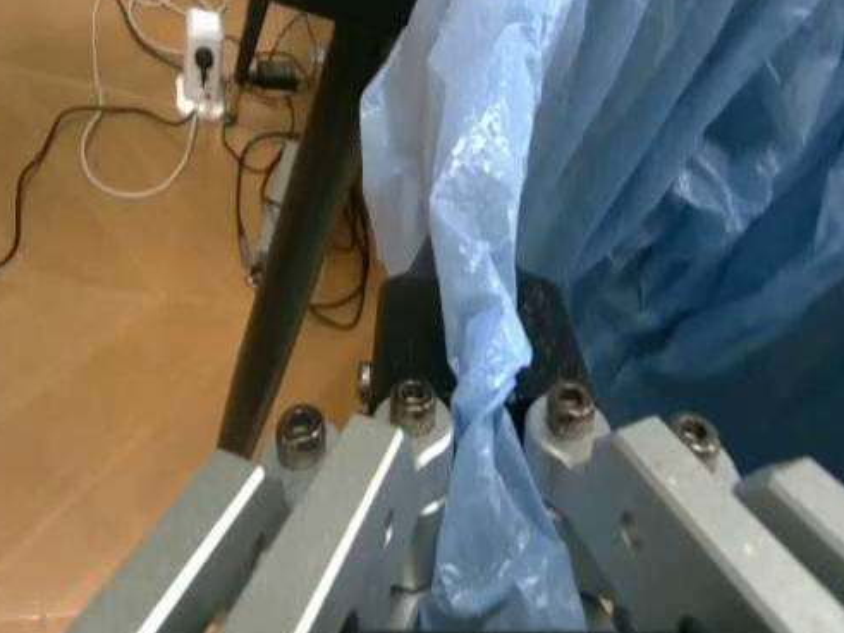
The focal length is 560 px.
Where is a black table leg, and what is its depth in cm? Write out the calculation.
Position in the image: (324, 172)
Opposite edges: (275, 233), (326, 249)
Apparent size = sqrt((326 - 275)**2 + (249 - 233)**2) = 53 px
Physical size ~ 4.2 cm
Distance = focal length * physical size / apparent size = 560 * 4.2 / 53 = 44.4 cm
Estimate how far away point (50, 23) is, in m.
1.201
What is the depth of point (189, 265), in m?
1.041
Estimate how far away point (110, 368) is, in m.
0.899
